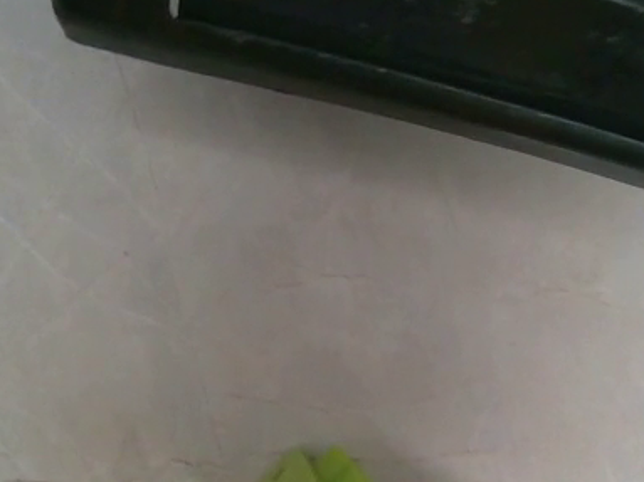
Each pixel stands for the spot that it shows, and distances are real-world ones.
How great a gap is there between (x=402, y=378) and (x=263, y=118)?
0.180 feet

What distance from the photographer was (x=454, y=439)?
0.408 feet

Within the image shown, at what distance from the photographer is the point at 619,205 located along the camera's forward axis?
132 mm

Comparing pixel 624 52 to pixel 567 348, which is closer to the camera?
pixel 624 52

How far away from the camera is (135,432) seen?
11.6cm

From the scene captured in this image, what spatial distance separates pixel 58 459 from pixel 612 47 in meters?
0.109

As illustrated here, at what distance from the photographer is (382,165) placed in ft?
0.411

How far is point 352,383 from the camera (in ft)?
0.400

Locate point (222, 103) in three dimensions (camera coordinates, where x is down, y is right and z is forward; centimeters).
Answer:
(-2.4, -1.8, 12.2)

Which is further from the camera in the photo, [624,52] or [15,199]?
[15,199]

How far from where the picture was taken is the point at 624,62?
0.090 metres

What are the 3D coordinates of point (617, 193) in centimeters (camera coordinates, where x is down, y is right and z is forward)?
(-0.9, 5.9, 13.2)

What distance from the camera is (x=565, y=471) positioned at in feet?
0.418

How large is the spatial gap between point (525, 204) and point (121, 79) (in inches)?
3.08

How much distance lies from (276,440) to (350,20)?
73mm

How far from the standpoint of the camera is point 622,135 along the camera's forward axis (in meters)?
0.097

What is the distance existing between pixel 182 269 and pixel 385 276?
3.7cm

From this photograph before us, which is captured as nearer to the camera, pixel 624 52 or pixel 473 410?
pixel 624 52

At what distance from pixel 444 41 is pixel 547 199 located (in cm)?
5.2

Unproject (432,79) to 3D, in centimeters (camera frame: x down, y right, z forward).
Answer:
(-2.2, 1.5, 9.4)

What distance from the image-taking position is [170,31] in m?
0.089
